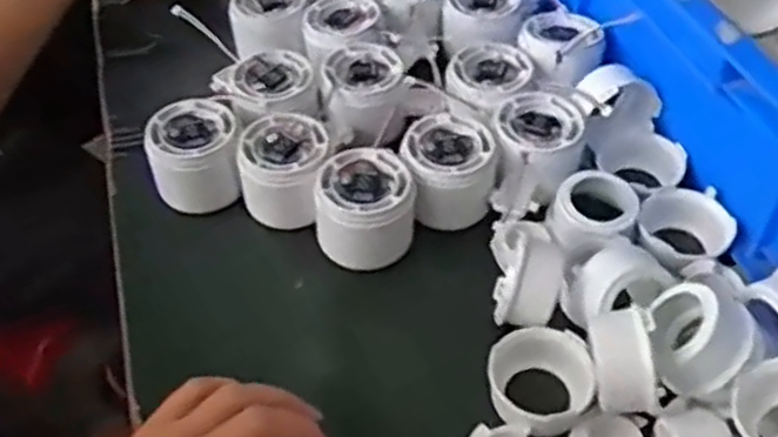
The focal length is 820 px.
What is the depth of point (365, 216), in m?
0.466
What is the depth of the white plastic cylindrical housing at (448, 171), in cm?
51.1
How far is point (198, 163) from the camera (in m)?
0.498
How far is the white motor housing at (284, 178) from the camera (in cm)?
51.1
